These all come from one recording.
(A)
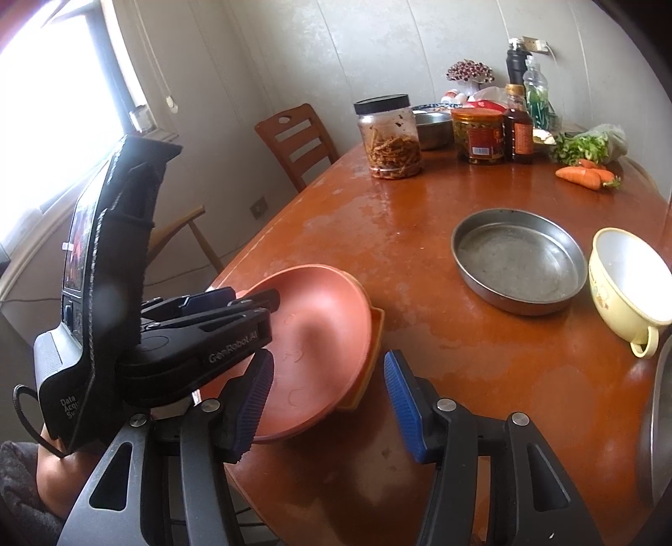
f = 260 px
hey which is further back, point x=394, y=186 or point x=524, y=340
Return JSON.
{"result": "point x=394, y=186"}
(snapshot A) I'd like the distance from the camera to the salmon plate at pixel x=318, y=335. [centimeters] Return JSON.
{"result_cm": 19.0}
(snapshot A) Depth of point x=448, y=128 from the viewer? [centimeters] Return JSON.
{"result_cm": 41.6}
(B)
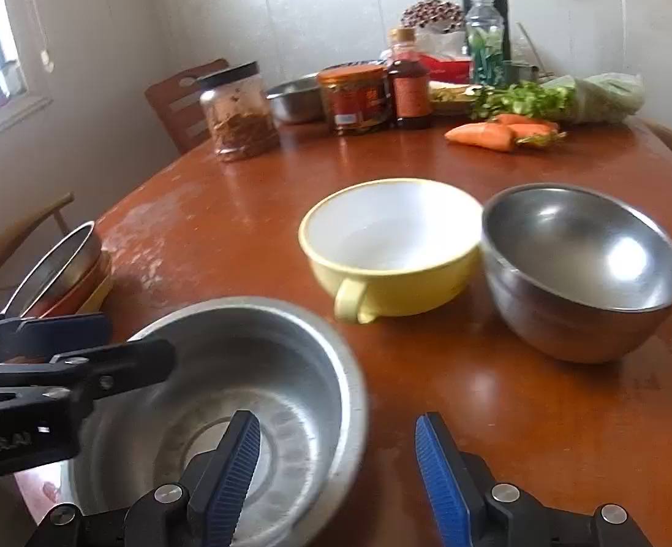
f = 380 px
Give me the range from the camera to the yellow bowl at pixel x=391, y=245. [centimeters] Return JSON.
{"result_cm": 26.8}
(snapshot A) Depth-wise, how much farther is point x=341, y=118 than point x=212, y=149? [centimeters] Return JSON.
{"result_cm": 16.9}
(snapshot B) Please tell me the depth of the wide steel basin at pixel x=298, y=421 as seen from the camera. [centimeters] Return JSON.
{"result_cm": 17.5}
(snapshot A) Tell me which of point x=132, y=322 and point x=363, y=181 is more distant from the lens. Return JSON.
{"result": "point x=363, y=181"}
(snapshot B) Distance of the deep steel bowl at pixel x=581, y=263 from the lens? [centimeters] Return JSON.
{"result_cm": 18.8}
